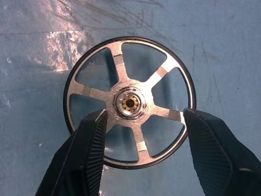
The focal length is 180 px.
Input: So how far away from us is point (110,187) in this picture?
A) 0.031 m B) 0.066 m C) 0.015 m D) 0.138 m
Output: D
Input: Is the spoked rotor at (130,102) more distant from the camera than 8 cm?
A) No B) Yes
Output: B
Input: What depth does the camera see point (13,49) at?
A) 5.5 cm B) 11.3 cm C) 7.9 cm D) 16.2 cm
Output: B
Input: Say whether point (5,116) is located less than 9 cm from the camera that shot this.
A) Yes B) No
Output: B
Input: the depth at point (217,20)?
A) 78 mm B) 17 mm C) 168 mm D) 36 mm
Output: C
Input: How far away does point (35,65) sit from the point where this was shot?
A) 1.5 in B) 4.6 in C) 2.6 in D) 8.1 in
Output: B
